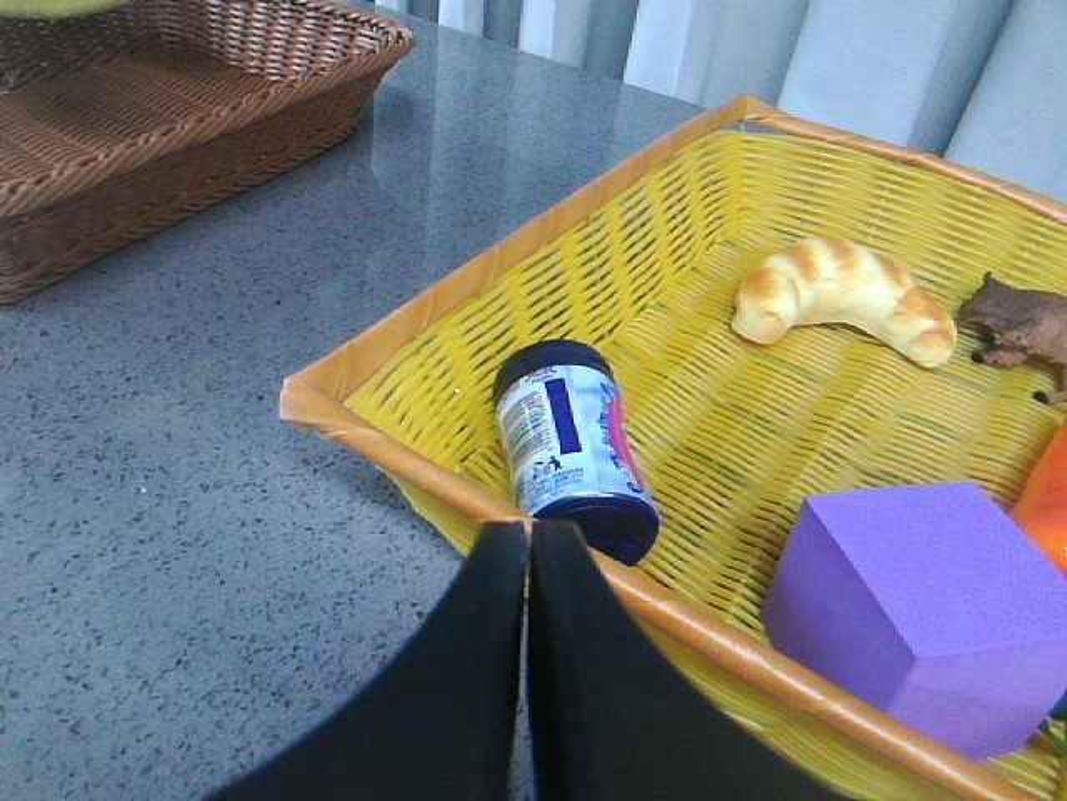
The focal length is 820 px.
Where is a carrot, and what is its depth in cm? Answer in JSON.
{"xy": [1039, 509], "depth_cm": 30.1}
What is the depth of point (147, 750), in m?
0.242
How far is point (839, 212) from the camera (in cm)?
49.2
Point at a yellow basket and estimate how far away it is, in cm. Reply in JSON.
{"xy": [742, 429], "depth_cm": 36.9}
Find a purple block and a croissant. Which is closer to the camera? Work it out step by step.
Purple block: at (912, 593), depth ≈ 22.8 cm
Croissant: at (824, 279), depth ≈ 41.7 cm
Compare the depths: 22.8 < 41.7
Closer: purple block
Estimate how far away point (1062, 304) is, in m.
0.422
